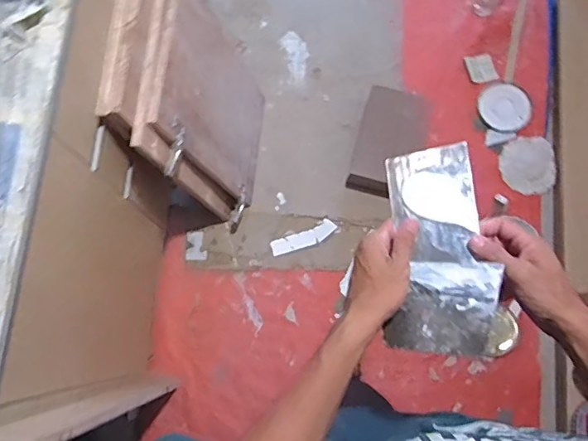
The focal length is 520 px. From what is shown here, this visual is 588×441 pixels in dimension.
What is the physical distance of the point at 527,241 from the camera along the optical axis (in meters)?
0.55

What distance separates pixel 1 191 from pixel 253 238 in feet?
2.93

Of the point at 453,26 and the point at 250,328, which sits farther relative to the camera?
the point at 453,26

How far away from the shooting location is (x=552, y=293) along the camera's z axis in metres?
0.52

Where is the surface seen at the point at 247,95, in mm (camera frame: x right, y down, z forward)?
(-134, -357, 1481)

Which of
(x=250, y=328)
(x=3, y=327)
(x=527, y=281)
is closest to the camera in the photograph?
(x=527, y=281)

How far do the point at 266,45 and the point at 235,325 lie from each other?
91.9 centimetres

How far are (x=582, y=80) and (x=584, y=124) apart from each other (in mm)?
142

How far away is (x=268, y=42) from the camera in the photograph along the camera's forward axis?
1.73 metres

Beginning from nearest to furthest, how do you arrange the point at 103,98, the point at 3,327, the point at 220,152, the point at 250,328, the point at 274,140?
the point at 3,327 → the point at 103,98 → the point at 220,152 → the point at 250,328 → the point at 274,140

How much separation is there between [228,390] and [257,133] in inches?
30.01

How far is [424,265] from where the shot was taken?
559 millimetres

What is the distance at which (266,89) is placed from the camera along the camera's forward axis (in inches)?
66.24

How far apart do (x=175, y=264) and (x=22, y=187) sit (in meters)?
0.81

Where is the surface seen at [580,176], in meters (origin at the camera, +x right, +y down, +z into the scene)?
(0.876, -0.133, 1.580)

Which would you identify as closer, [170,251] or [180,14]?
[180,14]

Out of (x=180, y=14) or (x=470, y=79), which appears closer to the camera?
(x=180, y=14)

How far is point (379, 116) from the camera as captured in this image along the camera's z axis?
5.272 feet

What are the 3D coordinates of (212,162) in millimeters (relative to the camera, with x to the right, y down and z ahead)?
(-203, -146, 1290)

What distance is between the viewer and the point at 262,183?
164.7 centimetres

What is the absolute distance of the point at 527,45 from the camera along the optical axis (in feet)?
5.70

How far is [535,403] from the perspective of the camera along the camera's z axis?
1.44m

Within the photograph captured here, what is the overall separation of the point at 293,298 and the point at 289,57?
79.1 cm
